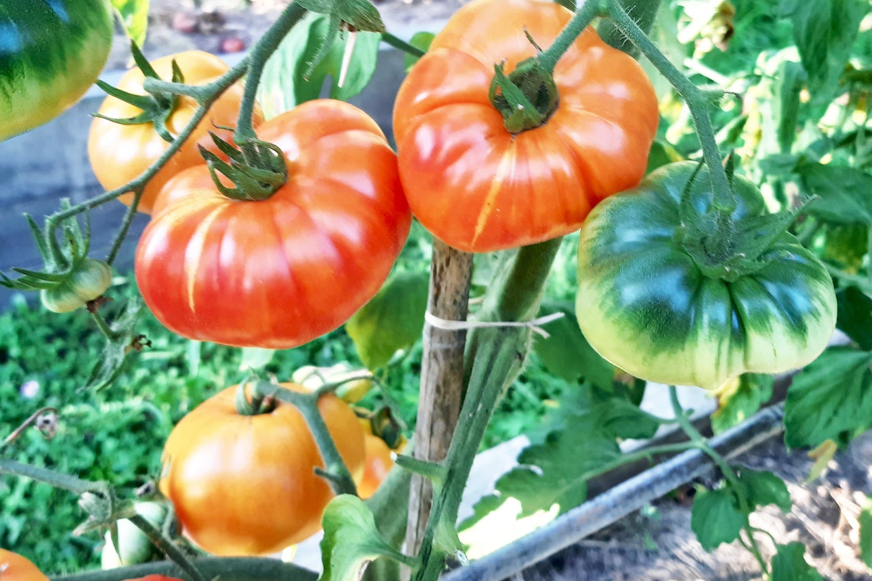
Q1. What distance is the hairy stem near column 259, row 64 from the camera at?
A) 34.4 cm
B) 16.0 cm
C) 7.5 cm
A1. A

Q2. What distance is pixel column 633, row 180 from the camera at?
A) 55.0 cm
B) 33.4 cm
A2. B

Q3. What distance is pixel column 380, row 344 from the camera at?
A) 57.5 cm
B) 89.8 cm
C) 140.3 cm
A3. A

